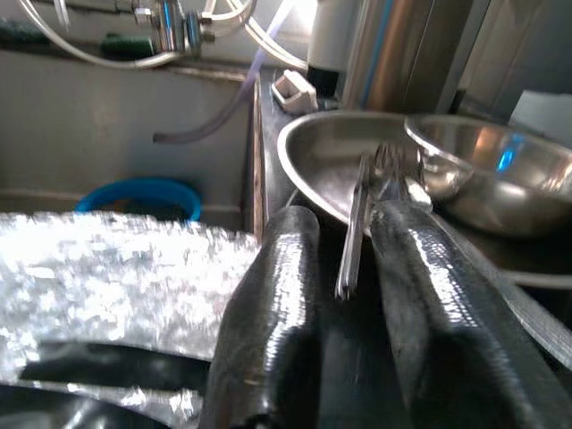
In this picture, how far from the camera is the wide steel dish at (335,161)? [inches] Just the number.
9.5
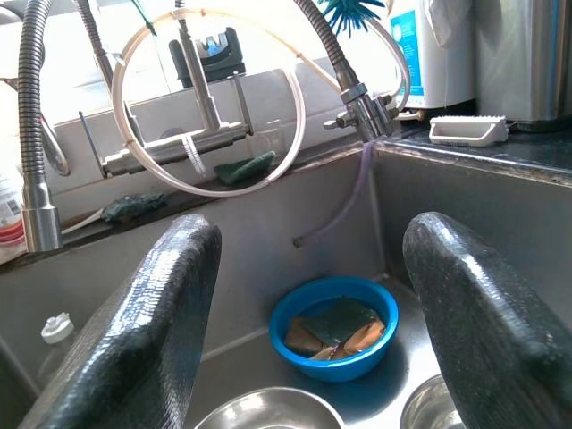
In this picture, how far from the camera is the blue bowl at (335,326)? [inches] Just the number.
18.0
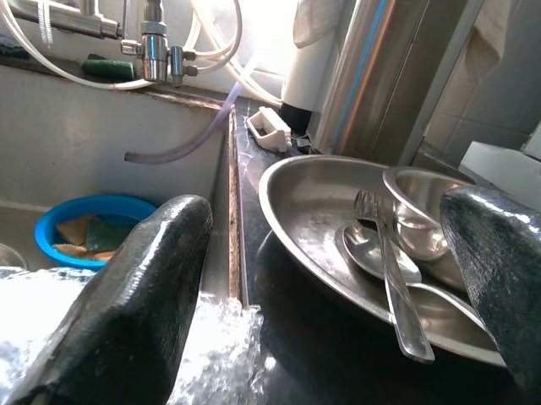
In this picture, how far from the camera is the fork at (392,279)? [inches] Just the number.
5.8
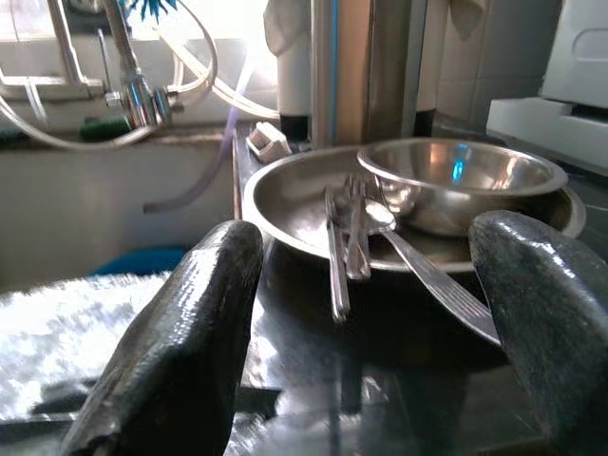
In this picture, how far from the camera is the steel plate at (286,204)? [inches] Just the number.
10.3
